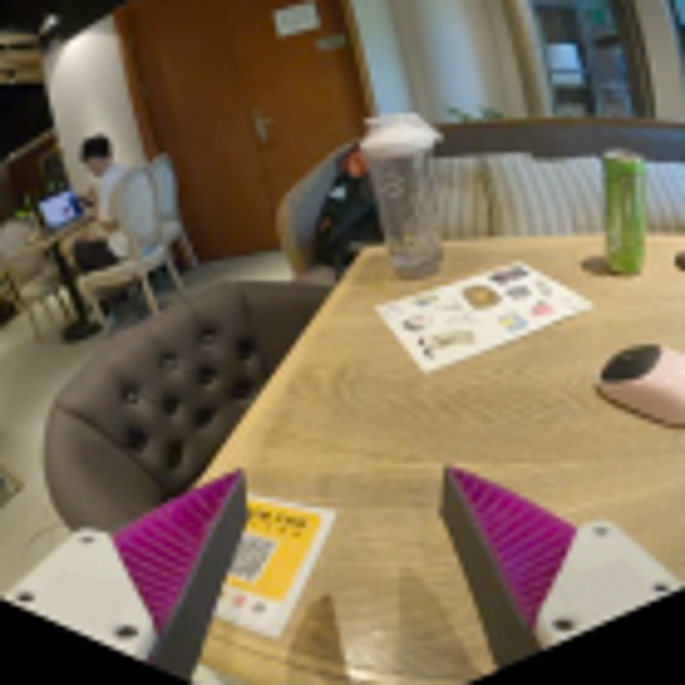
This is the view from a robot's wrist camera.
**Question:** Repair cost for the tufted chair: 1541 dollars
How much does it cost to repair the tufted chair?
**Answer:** 1541 dollars

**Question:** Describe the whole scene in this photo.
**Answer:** A two-jawed gripper with purple ridged pads reaches over a light wooden table that holds a clear cup with a white lid, a green can, a sheet of small pictures, a pink and black object and a yellow card with a QR code. A dark tufted chair stands beside the table, and a bench with striped cushions is behind it. In the background, a person sits at another table with a laptop near a brown wooden door.

**Question:** How far does the pink mouse at (657, 381) lie from the point of view of this shot in mm?
**Answer:** About 264 millimetres.

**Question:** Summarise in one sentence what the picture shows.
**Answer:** A gripper is held over a wooden table with a few items on it in what looks like a café, with a person using a laptop in the background.

**Question:** I need to know: is the tabletop at (421, 426) nearer the camera than the point at (258, 115) is?
**Answer:** Yes.

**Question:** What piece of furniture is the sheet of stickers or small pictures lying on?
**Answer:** The wooden table

**Question:** Which object has the greater depth, the wooden table at (519, 426) or the green bottle at (623, 209)?
**Answer:** The green bottle.

